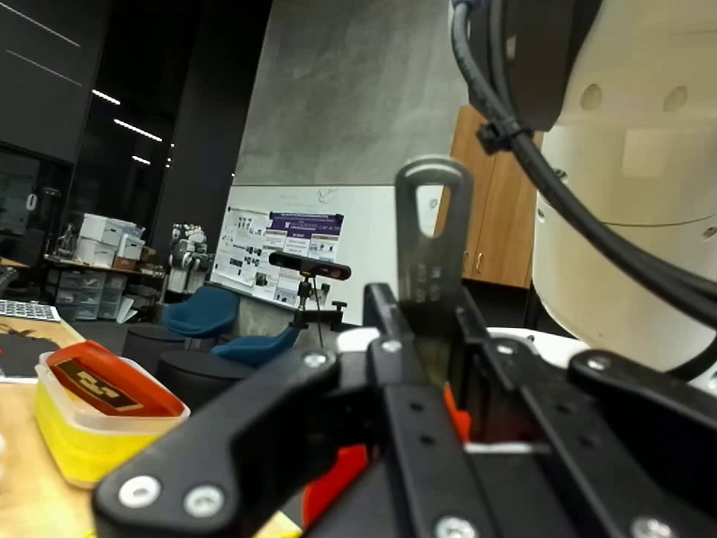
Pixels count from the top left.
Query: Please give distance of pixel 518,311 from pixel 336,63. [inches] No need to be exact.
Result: In the real scene, pixel 518,311 and pixel 336,63 are separated by 131 in, point to point.
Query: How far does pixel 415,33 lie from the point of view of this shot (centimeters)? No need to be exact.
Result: The range from the camera to pixel 415,33 is 460 cm.
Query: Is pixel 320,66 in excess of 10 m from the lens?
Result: no
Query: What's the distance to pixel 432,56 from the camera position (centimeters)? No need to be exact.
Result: The estimated depth of pixel 432,56 from the camera is 442 cm.
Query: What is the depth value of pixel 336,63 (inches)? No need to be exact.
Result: The z-distance from the camera to pixel 336,63 is 211 in.
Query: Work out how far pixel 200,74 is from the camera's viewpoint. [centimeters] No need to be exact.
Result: Looking through the camera, pixel 200,74 is about 660 cm away.
